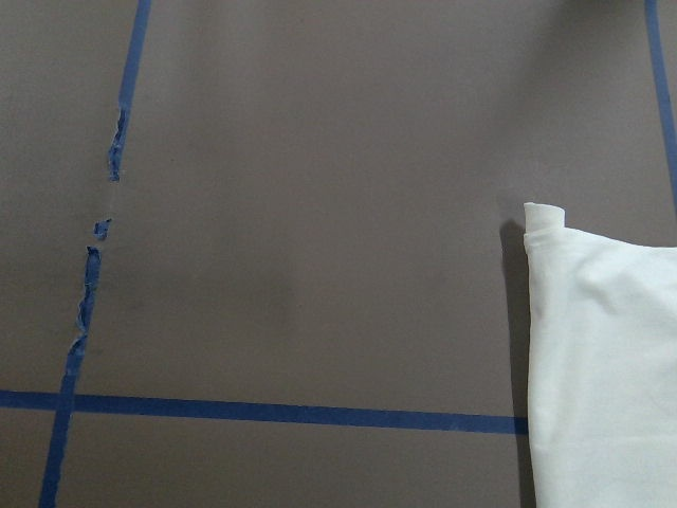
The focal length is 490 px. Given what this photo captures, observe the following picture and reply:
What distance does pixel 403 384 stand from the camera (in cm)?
30.1

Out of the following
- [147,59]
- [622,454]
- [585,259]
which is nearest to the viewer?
[622,454]

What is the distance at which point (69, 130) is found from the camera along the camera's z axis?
0.340 meters

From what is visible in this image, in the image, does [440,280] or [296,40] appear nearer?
[440,280]

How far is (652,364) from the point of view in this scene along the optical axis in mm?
308

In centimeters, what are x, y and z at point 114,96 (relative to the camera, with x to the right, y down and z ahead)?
(-15.9, -11.4, 34.9)

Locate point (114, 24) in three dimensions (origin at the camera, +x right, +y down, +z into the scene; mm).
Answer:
(-167, -173, 366)

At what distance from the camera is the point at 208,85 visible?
0.355 meters

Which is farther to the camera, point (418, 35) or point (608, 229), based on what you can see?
point (418, 35)

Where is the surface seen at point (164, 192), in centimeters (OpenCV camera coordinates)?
(-11.7, -4.4, 33.0)

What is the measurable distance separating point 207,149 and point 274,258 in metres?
0.092

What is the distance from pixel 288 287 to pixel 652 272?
0.241 m

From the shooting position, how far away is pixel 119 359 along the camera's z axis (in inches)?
11.74

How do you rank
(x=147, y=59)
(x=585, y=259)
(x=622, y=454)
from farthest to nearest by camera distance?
(x=147, y=59) → (x=585, y=259) → (x=622, y=454)

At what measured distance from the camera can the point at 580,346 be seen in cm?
30.9

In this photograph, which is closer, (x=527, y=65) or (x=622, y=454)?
(x=622, y=454)

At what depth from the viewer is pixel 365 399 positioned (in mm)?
298

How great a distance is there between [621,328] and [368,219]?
176mm

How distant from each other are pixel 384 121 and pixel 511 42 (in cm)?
12.2

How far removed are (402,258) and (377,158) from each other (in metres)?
0.075

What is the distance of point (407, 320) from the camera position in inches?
12.29

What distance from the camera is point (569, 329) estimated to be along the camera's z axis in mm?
312

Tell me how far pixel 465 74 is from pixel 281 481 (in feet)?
1.001
